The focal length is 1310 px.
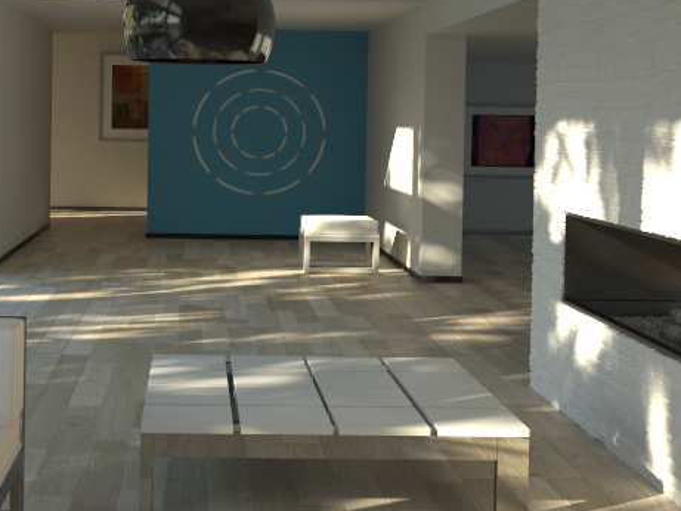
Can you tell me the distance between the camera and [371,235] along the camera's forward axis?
35.7 feet

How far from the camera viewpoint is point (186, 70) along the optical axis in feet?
44.1

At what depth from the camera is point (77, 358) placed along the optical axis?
22.4 ft

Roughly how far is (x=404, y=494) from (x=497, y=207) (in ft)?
35.1

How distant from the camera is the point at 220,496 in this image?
4.44m

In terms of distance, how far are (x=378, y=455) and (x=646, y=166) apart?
59.5 inches

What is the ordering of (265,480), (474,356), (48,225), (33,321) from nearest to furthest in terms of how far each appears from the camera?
1. (265,480)
2. (474,356)
3. (33,321)
4. (48,225)

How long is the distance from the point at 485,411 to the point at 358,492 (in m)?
0.52

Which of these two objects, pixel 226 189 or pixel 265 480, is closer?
pixel 265 480

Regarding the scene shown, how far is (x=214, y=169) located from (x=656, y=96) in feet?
30.2

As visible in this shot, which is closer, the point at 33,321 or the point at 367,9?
the point at 33,321

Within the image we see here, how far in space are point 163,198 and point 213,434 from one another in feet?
31.5

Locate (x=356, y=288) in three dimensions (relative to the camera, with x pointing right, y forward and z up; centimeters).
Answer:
(12, 996, -25)

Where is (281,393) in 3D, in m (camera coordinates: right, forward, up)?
(-0.21, 4.64, -0.48)

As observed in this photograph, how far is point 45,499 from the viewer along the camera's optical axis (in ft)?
14.2

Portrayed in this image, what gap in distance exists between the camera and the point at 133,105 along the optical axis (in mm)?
17185

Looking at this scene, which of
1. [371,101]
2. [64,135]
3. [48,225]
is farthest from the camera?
[64,135]

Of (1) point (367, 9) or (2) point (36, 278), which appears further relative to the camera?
(1) point (367, 9)

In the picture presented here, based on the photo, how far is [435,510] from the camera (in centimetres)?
439

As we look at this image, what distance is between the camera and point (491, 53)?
13067 mm

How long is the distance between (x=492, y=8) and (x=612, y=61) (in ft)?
9.30

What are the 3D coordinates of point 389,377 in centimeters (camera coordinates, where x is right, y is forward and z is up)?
(18, 500, -45)

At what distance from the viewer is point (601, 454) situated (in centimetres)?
521
